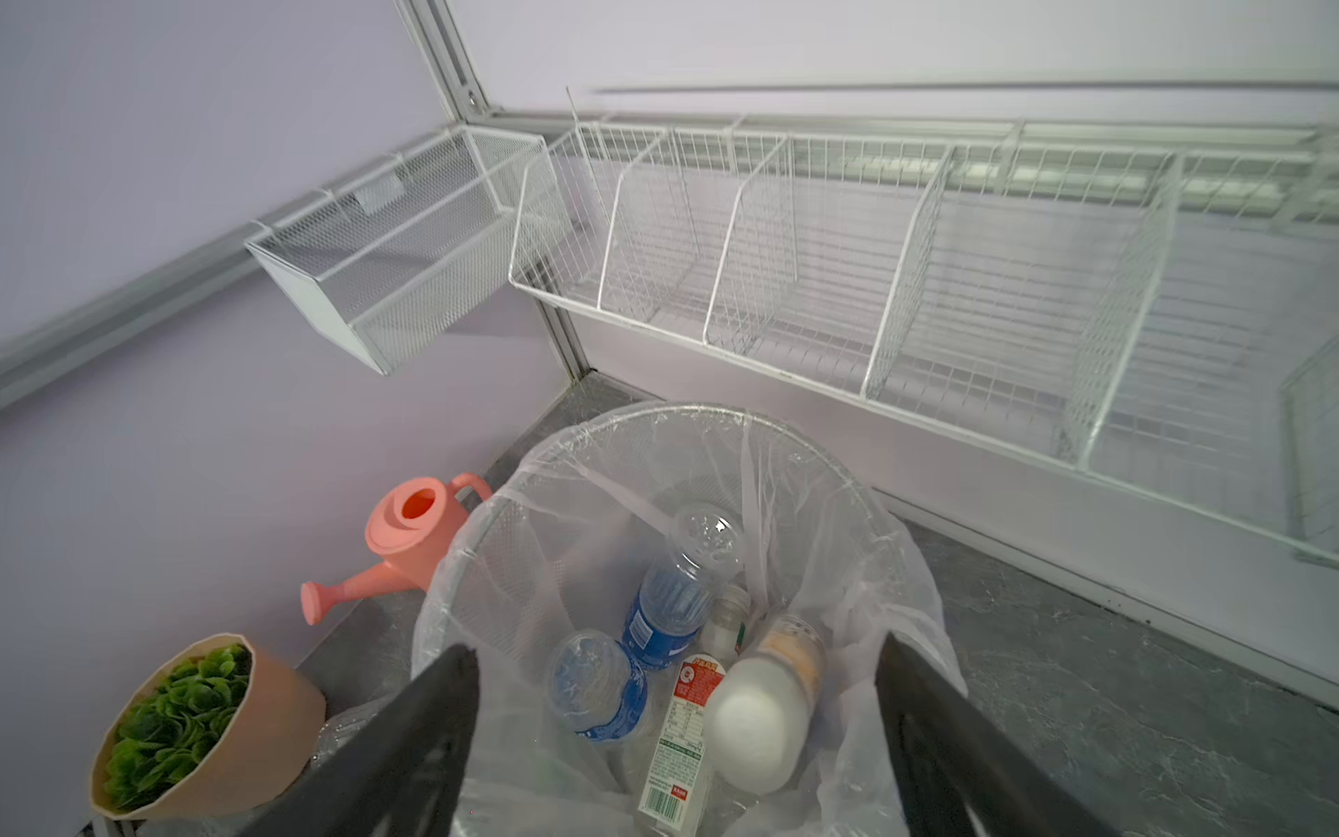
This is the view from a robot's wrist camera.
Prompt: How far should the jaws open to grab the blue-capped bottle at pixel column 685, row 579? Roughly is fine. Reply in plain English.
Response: The true width of the blue-capped bottle at pixel column 685, row 579 is 6 centimetres.

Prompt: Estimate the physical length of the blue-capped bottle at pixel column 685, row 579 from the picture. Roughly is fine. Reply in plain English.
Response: A ruler laid along the blue-capped bottle at pixel column 685, row 579 would read about 14 centimetres.

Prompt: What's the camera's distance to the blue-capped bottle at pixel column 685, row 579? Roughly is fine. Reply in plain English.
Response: Measured from the camera, the blue-capped bottle at pixel column 685, row 579 is 42 centimetres away.

